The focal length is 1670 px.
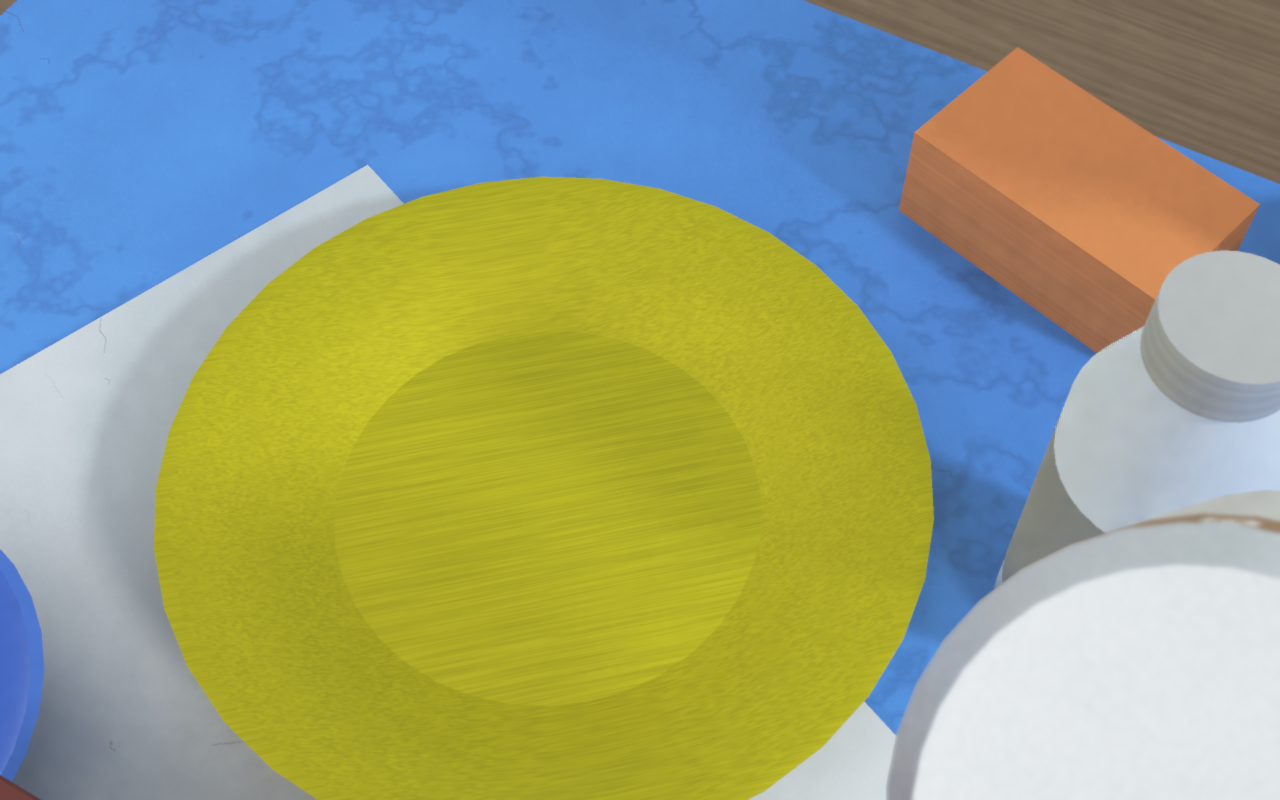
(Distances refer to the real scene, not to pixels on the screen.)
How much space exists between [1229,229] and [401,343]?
0.719ft

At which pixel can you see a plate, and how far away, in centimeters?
[544,504], 42.4 centimeters

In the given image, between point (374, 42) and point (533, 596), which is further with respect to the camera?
point (374, 42)

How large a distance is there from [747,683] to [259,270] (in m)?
0.185

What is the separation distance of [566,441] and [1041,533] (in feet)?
0.423

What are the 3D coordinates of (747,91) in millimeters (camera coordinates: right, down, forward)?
(33, -93, 507)

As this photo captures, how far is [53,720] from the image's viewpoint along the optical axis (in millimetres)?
397

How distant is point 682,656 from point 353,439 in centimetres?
10.4

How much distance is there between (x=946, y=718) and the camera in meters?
0.176

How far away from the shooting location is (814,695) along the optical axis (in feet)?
1.254

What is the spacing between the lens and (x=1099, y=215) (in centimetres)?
43.8

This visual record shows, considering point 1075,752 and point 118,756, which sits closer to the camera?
point 1075,752

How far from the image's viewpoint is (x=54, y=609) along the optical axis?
0.413 metres

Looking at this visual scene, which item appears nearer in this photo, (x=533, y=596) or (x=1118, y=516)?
(x=1118, y=516)

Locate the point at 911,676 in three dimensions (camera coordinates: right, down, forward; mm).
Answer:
(65, 67, 404)

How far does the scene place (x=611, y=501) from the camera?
424 millimetres

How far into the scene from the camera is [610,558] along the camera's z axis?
41.6 cm

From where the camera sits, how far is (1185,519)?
17.6 centimetres
